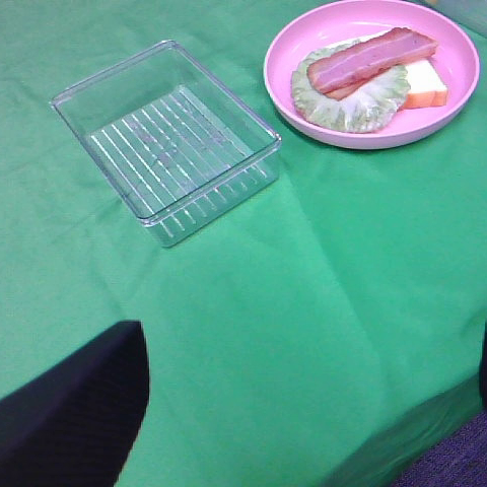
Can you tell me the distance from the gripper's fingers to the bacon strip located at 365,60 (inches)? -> 16.4 inches from the fingertips.
